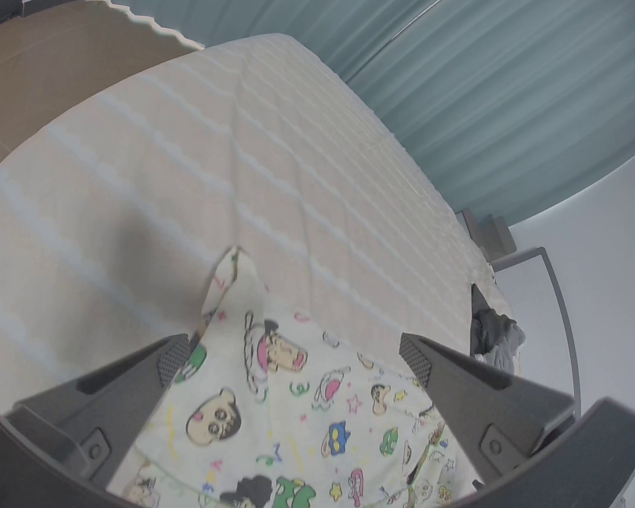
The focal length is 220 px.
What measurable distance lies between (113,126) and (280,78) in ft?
1.330

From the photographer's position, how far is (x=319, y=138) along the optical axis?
1.400 feet

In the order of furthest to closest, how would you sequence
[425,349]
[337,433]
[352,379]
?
[352,379] → [337,433] → [425,349]

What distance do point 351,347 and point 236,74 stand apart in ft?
1.622

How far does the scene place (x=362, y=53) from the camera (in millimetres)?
782

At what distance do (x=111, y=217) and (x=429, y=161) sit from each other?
147.6cm

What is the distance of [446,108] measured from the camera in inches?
36.80

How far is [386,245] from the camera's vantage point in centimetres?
45.4

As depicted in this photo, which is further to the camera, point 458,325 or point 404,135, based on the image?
point 404,135

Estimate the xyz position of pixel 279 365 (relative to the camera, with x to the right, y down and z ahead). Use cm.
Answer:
(-3.6, 11.3, 21.4)

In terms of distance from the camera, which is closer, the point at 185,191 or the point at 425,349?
the point at 425,349

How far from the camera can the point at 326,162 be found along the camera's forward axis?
409mm

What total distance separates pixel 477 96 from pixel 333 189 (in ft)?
3.693

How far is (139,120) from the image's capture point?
0.181m

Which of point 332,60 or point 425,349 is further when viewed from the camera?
point 332,60

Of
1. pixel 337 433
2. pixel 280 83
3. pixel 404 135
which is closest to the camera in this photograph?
pixel 337 433

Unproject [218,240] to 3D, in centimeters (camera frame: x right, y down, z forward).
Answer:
(-10.0, -1.3, 21.3)

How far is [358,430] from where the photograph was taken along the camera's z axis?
0.244 metres

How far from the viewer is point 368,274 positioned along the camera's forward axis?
1.221ft

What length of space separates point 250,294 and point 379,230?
327 mm

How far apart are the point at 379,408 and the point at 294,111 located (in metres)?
0.537

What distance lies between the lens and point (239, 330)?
0.182 metres

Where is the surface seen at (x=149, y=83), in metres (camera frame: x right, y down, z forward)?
(-0.224, -0.225, 0.199)
